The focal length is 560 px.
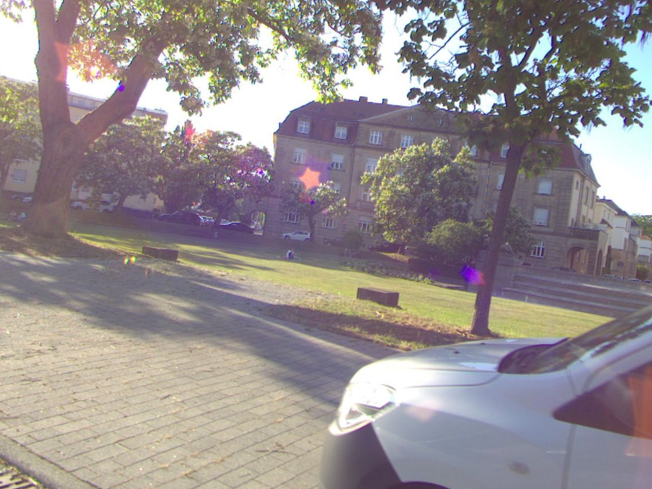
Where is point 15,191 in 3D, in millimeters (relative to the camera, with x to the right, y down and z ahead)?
(-41283, -6884, 78349)

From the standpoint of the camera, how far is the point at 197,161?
58.7 meters

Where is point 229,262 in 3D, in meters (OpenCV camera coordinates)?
(-5.19, 0.95, 31.05)

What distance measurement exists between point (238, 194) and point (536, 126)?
50.4m

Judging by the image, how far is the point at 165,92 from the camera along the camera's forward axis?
13.3 m

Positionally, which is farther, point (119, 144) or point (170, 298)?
point (119, 144)

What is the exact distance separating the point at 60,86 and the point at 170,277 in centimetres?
606

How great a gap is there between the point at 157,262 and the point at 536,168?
9.01 metres

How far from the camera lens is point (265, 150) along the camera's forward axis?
6323cm

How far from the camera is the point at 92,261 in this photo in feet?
41.8

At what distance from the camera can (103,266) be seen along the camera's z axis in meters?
12.2

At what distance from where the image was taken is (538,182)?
9.72 meters

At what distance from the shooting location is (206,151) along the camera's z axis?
57.5 metres

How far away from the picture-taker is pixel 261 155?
62795 millimetres

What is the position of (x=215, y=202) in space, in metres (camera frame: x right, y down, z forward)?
(-11.65, -4.35, 60.91)

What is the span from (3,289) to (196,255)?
25093 millimetres

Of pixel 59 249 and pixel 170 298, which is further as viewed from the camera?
pixel 59 249

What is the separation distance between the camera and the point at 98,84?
1843 cm

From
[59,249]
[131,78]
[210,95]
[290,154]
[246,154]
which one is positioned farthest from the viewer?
[290,154]

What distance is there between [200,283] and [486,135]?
20.7 feet

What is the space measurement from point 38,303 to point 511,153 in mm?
6899

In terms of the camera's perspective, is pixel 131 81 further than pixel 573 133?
Yes

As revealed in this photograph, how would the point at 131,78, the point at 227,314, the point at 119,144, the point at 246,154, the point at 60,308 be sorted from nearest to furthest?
the point at 60,308
the point at 227,314
the point at 131,78
the point at 119,144
the point at 246,154
